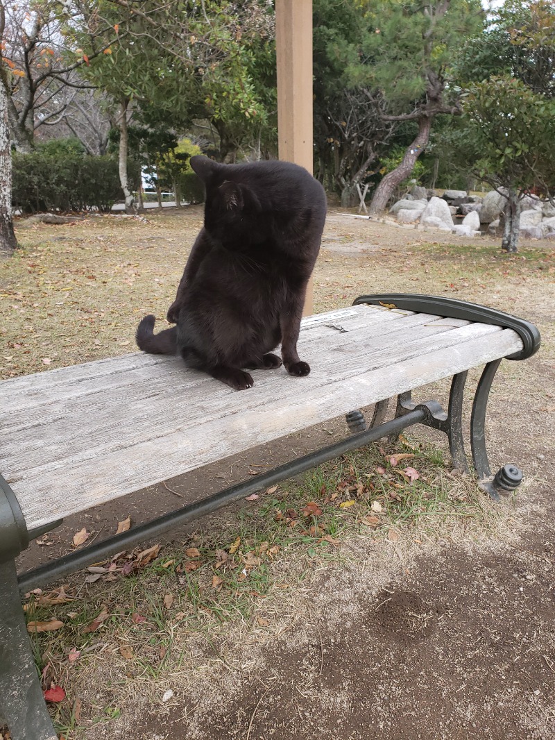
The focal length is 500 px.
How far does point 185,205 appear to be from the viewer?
54.3ft

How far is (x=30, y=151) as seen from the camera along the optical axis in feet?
40.6

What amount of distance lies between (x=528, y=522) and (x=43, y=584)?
1.73 m

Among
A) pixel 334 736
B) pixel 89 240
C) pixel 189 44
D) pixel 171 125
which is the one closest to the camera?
pixel 334 736

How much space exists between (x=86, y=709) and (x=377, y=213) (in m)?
13.0

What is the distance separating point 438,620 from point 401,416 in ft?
2.68

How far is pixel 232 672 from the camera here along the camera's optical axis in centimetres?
136

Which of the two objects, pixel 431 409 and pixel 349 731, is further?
pixel 431 409

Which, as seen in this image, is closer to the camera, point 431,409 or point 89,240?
point 431,409

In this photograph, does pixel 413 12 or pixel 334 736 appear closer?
pixel 334 736

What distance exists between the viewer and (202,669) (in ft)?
4.46

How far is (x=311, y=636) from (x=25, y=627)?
31.2 inches

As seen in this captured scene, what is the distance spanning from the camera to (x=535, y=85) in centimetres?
719

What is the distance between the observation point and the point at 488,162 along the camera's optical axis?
6.63 meters

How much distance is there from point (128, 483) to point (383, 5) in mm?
12499

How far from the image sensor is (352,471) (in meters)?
2.30

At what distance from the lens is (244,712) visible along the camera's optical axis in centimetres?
126

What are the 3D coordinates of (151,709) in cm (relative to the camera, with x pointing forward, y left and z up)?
(127, 32, -86)

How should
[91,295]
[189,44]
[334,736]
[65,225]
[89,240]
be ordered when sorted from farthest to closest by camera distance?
[65,225], [89,240], [189,44], [91,295], [334,736]

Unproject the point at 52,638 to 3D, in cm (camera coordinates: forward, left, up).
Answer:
(143, 65, -77)

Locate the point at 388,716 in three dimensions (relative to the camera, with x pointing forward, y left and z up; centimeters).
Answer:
(124, -28, -86)

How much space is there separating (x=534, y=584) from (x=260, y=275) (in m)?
1.36

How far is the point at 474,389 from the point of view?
3100 millimetres
